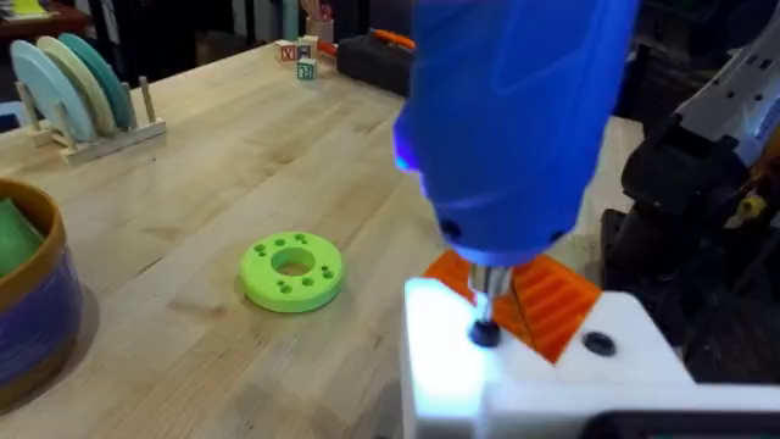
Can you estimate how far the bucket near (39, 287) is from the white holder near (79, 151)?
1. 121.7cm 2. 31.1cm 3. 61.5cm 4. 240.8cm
2
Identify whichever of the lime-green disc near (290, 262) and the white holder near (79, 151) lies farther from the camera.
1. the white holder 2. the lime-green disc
1
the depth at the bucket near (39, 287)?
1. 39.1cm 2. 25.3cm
2
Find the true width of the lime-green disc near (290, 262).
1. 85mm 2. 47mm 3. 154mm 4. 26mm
1
